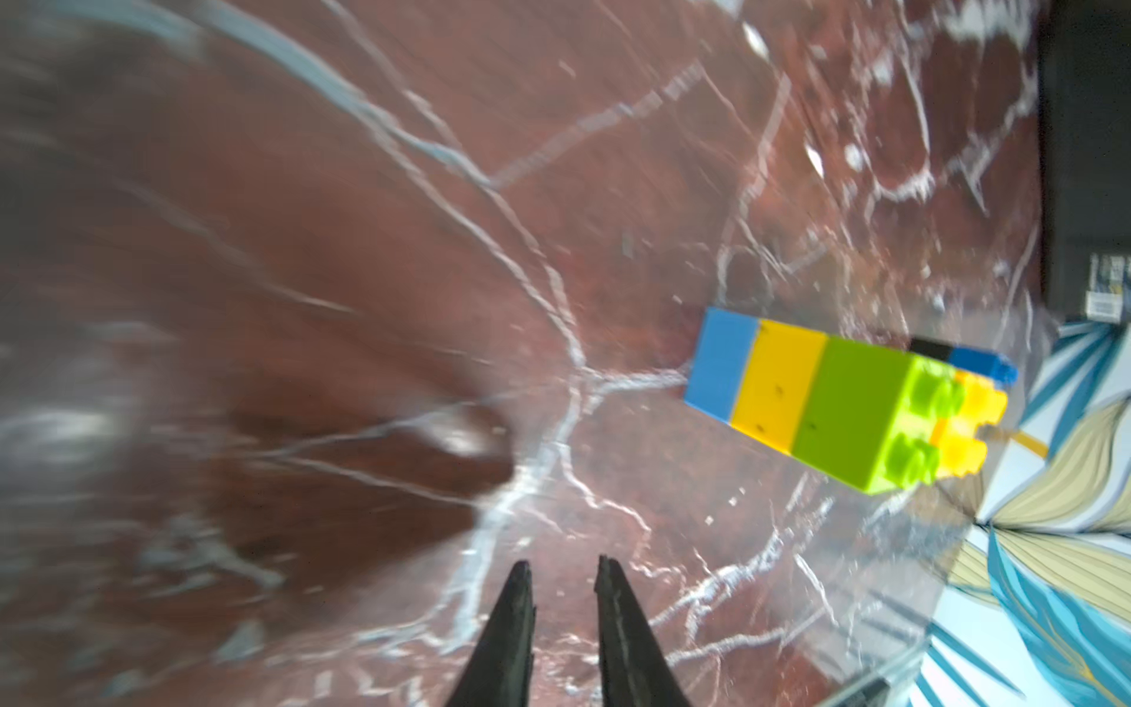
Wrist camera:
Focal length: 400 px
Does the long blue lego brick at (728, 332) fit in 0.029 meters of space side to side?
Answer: Yes
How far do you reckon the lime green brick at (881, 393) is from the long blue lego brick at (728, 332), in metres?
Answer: 0.043
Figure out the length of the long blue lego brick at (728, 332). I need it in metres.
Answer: 0.032
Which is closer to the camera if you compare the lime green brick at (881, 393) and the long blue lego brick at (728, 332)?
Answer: lime green brick
